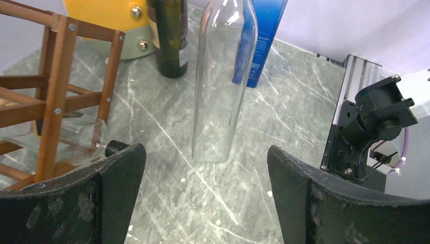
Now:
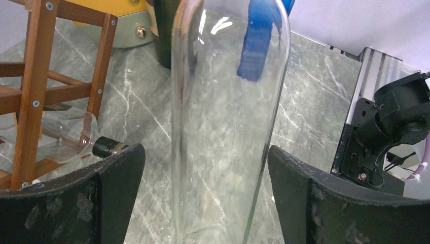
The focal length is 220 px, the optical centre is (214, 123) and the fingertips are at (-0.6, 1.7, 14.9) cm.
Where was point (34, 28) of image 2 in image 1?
[59, 46]
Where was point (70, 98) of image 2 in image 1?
[83, 106]
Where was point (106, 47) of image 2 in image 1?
[115, 59]
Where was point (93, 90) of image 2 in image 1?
[103, 99]
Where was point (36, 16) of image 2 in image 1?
[62, 36]
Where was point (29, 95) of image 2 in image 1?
[52, 103]
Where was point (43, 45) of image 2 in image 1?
[66, 60]
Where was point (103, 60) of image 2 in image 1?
[113, 71]
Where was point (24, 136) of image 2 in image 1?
[47, 140]
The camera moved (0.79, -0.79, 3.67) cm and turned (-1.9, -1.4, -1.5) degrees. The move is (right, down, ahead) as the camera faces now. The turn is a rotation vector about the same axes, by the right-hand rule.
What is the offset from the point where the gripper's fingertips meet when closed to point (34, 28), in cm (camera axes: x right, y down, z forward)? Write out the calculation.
In image 1: (59, 46)
Lens distortion: small
Without the rotation = (59, 46) rotated by (1.9, 1.4, 1.5) degrees = (67, 35)
Shift in x = 67 - 34 = 33 px
Pixels from centre = 67 - 214 = -147 px
Depth = (focal length · move right - pixels from centre · move ahead) / shift = (220 · 0.79 - (-147) · 3.67) / 33 = (173.8 - (-539.49)) / 33 = 713.29 / 33 = 21.6 cm
Right of the camera ≈ -18.0 cm
Down from the camera ≈ -9.5 cm
Offset = (right, down, depth) - fingertips = (-18.0, -9.5, 21.6) - (-0.6, 1.7, 14.9) = (-17.4, -11.2, 6.7) cm
Is that point where the fingertips would close? no
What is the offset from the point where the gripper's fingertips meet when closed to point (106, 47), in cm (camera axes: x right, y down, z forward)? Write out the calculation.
In image 1: (115, 59)
Lens distortion: small
Without the rotation = (115, 59) rotated by (1.9, 1.4, 1.5) degrees = (122, 49)
Shift in x = 122 - 106 = 16 px
Pixels from centre = 122 - 214 = -92 px
Depth = (focal length · move right - pixels from centre · move ahead) / shift = (220 · 0.79 - (-92) · 3.67) / 16 = (173.8 - (-337.64)) / 16 = 511.44 / 16 = 32.0 cm
Right of the camera ≈ -15.9 cm
Down from the camera ≈ -11.2 cm
Offset = (right, down, depth) - fingertips = (-15.9, -11.2, 32.0) - (-0.6, 1.7, 14.9) = (-15.3, -12.9, 17.1) cm
Is that point where the fingertips would close? no
